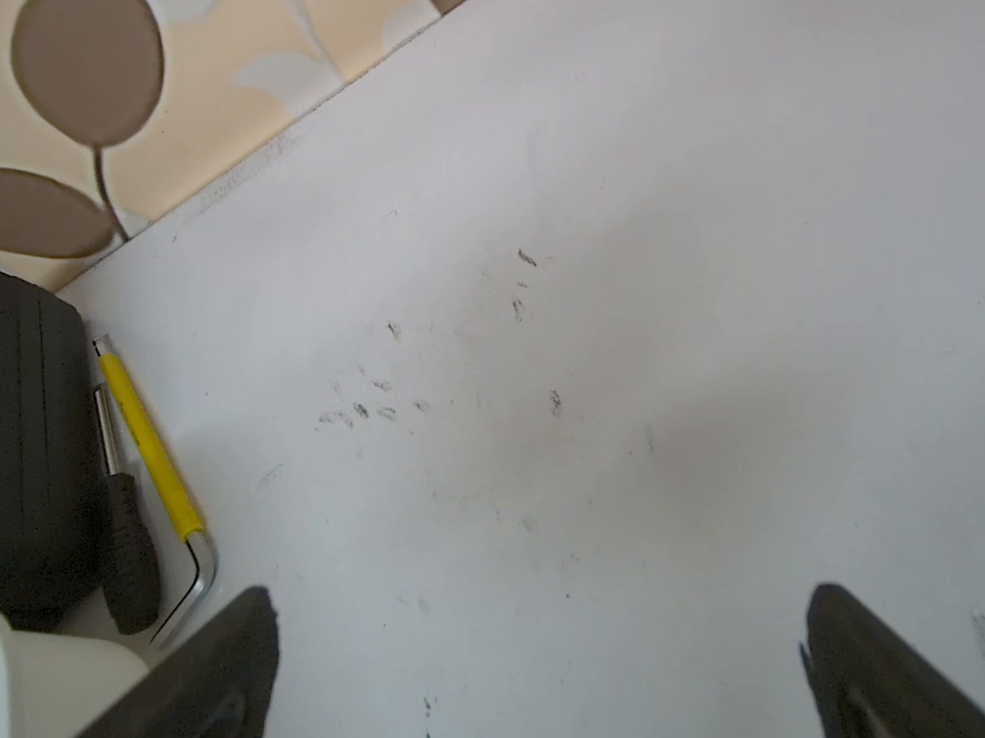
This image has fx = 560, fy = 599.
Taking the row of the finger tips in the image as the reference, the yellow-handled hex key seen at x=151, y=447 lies above it.
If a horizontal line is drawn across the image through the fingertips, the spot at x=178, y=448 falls above it.
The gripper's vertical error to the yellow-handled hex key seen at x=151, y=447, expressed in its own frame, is 9.1 centimetres down.
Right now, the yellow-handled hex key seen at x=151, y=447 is 25.9 centimetres from the gripper tips.
